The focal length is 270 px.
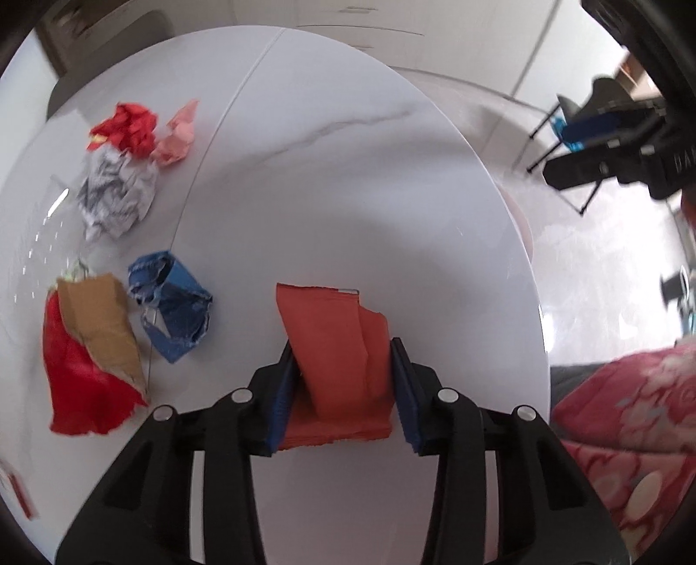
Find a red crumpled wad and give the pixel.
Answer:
(128, 127)

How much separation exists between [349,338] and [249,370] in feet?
0.198

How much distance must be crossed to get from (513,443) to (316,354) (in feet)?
0.257

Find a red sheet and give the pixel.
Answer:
(74, 391)

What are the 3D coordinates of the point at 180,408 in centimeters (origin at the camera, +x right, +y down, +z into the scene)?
(-9.2, 7.1, 11.8)

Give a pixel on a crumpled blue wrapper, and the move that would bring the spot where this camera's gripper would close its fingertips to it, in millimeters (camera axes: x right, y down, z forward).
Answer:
(172, 304), offset (-89, -24, -12)

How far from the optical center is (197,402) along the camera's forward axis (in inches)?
4.73

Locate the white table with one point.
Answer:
[348, 196]

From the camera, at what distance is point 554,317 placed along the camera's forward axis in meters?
0.910

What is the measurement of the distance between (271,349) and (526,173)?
62.82 inches

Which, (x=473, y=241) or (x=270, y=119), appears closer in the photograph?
(x=473, y=241)

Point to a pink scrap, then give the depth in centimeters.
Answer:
(178, 136), 16.4 centimeters

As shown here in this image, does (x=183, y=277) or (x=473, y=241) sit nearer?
(x=183, y=277)

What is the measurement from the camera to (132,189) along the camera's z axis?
0.461ft

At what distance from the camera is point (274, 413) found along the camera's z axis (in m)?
0.074

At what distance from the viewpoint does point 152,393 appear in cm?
11.9

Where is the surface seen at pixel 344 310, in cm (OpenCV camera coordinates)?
(0.0, 1.1, 11.0)

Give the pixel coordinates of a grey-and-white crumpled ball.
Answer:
[117,196]

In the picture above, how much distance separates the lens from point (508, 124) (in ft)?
4.189

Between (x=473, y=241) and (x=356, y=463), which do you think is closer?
(x=356, y=463)

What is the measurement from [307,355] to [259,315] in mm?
48

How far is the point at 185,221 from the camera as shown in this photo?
0.153 m

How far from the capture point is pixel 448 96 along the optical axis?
1316 mm
